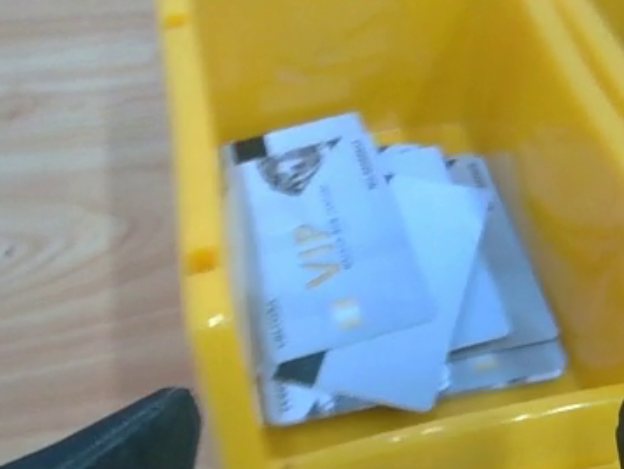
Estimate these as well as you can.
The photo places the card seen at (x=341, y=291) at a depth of 23.8cm.
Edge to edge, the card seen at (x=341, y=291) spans 5.0cm.
